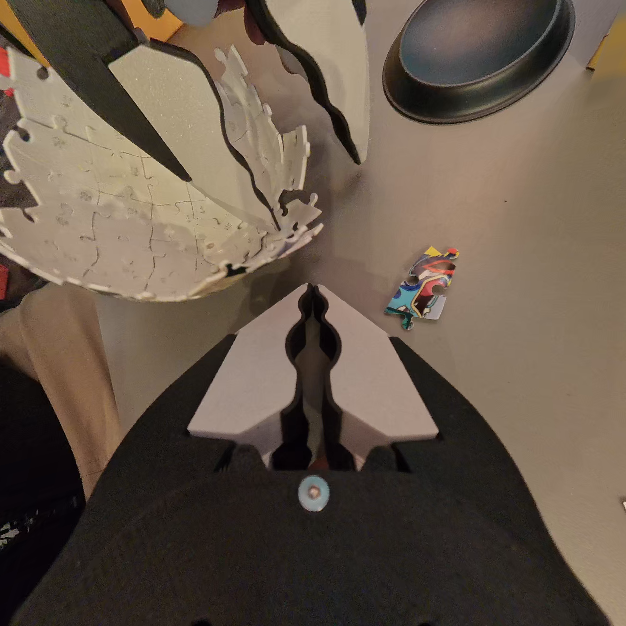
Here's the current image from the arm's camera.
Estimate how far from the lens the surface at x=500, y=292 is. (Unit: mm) 121 mm, roughly.
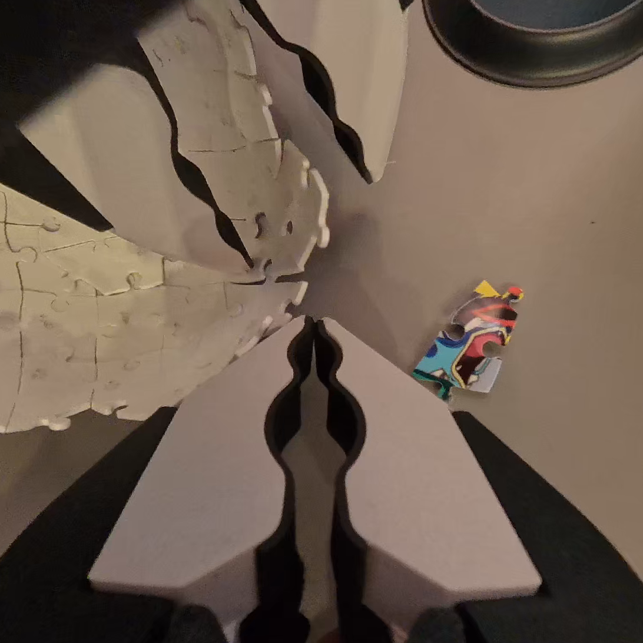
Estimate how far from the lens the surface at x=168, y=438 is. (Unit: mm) 85 mm, roughly.
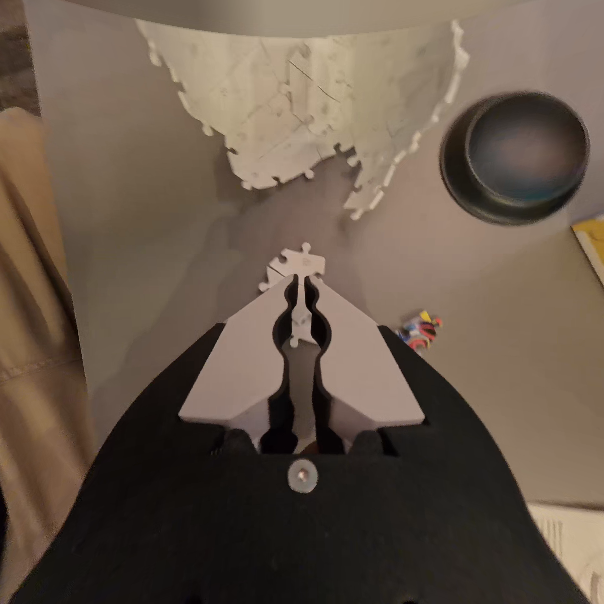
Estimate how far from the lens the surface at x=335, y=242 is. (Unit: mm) 174 mm, roughly.
